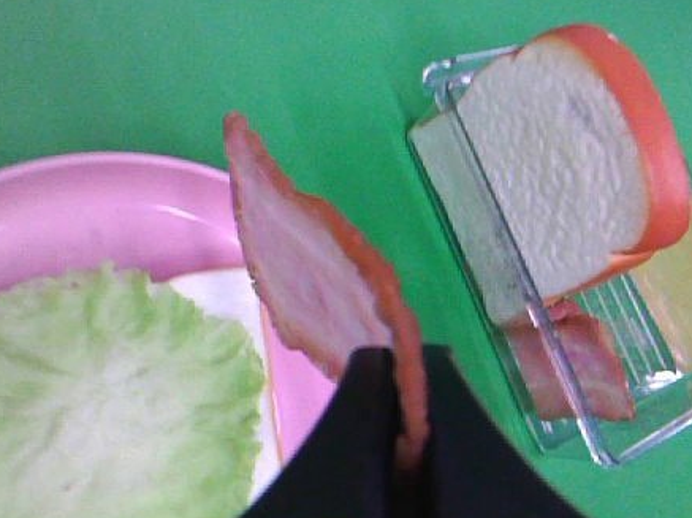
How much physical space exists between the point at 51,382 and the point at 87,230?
0.061 m

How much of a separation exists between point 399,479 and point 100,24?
0.296 m

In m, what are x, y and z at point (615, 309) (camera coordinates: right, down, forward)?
(0.147, 0.028, 0.423)

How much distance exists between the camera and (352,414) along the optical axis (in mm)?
97

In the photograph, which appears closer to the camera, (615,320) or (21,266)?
(21,266)

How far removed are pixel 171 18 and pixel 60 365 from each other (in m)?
0.169

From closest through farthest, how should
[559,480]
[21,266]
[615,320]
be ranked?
[21,266] → [559,480] → [615,320]

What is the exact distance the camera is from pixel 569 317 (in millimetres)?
324

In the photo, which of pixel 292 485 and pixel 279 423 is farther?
pixel 279 423

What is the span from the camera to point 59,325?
0.275 meters

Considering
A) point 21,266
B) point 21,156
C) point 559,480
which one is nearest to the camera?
point 21,266

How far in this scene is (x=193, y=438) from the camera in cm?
28.4

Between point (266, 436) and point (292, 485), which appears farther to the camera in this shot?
point (266, 436)

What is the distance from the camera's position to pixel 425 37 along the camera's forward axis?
1.370ft

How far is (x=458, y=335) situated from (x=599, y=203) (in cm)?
10.9

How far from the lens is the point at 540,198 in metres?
0.318

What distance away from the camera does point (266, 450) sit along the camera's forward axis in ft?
0.969

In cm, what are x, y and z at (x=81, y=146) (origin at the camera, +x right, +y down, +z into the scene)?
(-10.7, -4.6, 32.4)

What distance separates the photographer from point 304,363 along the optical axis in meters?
0.328

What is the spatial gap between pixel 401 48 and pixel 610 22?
0.167 metres

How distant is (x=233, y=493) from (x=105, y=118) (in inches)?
6.31

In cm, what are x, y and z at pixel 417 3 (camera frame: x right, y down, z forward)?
(3.9, -14.1, 42.3)

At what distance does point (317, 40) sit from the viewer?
0.388m
